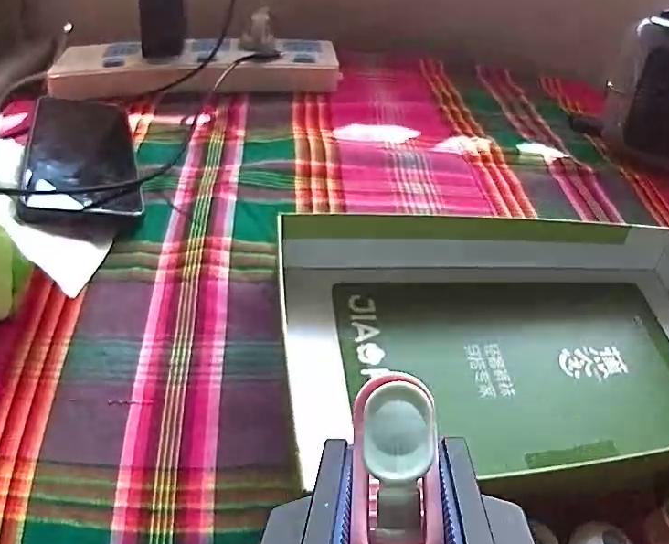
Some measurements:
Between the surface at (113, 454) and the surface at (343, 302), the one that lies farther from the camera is the surface at (343, 302).
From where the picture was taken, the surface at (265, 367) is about 0.243 meters away.
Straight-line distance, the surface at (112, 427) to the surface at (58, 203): 0.133 meters.
